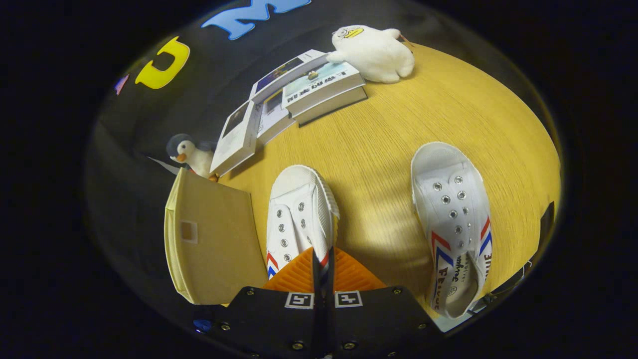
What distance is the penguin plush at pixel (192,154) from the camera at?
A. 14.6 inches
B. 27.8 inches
A.
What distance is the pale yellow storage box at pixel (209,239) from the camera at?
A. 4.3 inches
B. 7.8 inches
B.
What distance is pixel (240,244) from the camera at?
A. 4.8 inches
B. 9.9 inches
B.
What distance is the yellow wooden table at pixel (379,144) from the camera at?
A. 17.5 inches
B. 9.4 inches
B.
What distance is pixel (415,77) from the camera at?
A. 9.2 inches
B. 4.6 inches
A.
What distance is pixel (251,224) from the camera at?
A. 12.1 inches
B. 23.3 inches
A.
